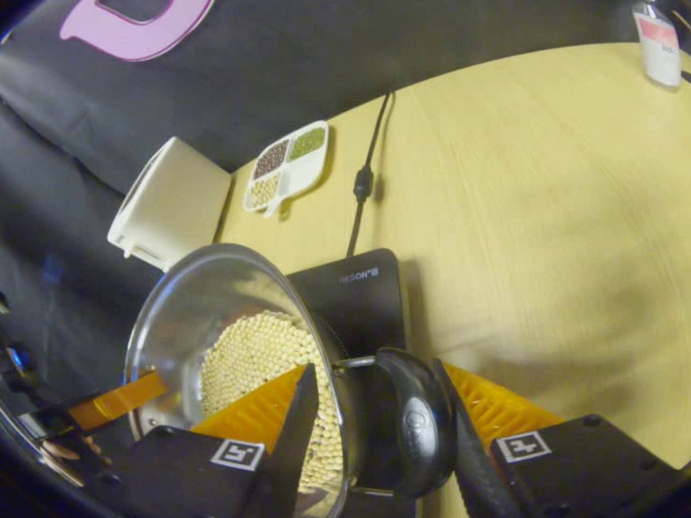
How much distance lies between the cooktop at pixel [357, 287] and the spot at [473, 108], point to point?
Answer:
0.296 metres
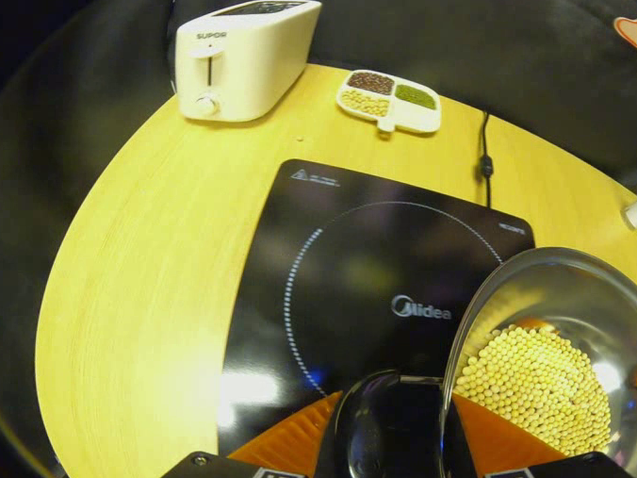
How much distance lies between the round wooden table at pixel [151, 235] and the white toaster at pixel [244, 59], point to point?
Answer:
0.206 metres
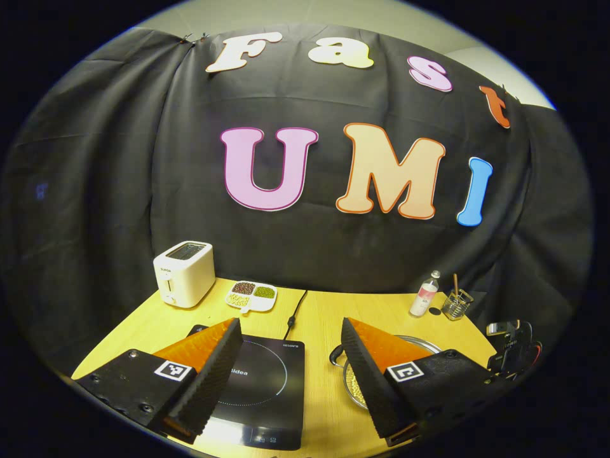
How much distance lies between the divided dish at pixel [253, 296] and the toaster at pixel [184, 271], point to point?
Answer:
0.245 metres
